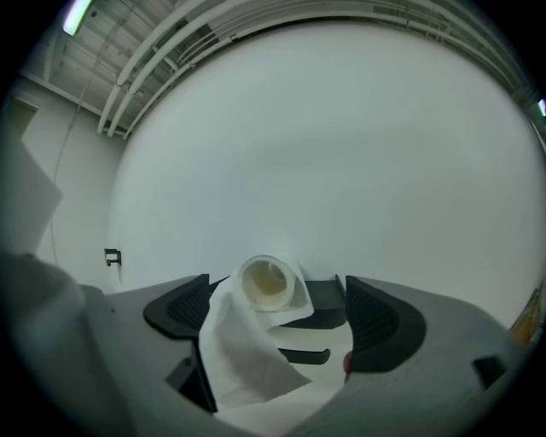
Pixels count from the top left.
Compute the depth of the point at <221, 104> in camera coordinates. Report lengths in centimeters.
34.0
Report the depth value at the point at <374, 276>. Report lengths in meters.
0.158
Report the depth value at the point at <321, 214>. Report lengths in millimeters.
199
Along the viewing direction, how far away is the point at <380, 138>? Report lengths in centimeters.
18.0
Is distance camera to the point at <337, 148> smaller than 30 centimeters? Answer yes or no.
Yes.
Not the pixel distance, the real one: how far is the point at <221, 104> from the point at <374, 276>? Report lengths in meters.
0.610
